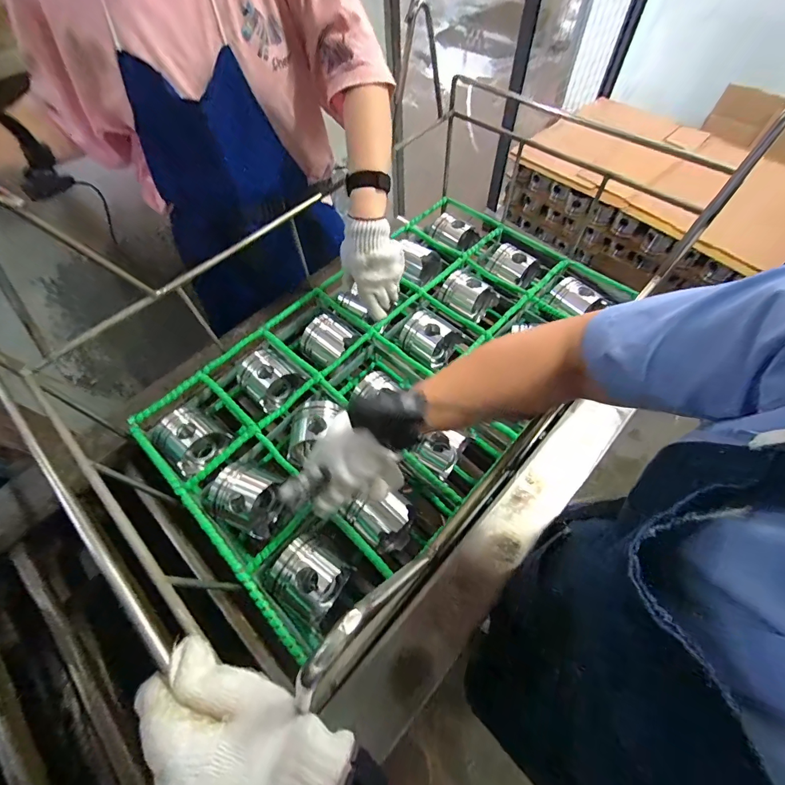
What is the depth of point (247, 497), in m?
0.54
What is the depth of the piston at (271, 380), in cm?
68.0
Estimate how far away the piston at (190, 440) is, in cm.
62.5
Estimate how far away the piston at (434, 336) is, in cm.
71.7
